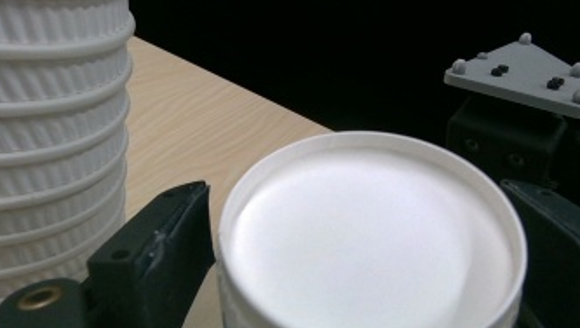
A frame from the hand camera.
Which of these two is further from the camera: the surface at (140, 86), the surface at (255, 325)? the surface at (140, 86)
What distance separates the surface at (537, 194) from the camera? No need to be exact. 8 cm
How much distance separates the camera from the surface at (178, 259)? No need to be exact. 8 cm
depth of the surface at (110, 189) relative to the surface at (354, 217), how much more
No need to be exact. 6 cm
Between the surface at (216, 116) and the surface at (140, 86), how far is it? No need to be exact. 10 cm
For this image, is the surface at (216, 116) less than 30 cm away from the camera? no
